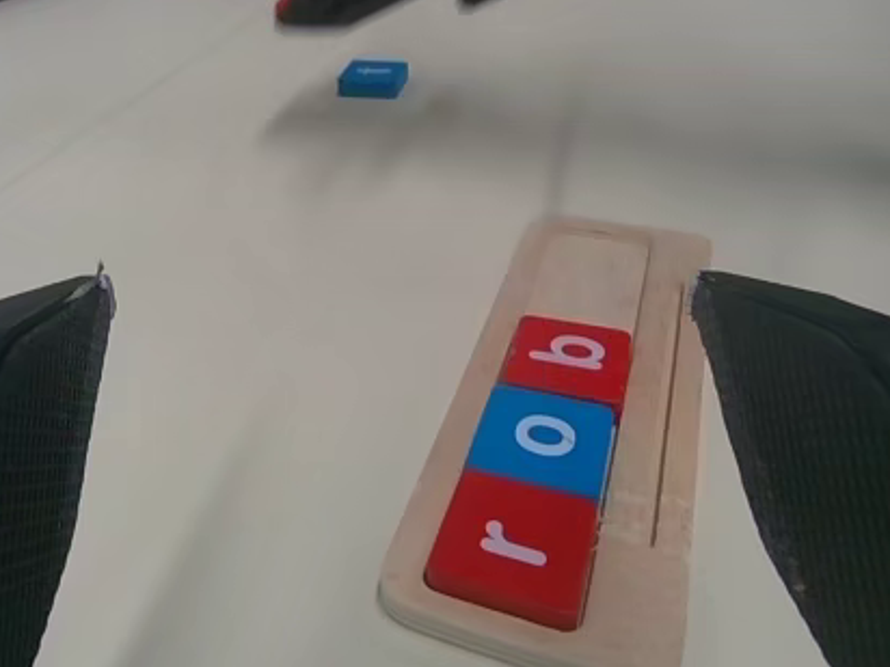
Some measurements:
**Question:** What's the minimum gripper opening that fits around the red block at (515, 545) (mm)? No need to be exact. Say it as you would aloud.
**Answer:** thirty-one millimetres

